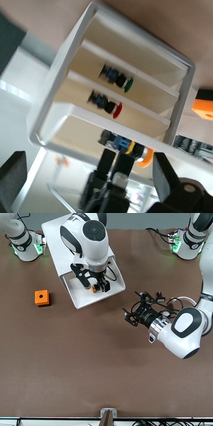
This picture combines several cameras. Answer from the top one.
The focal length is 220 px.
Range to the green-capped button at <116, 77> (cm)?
49.3 cm.
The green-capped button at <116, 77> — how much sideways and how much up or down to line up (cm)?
Right 4.1 cm, then up 4.6 cm.
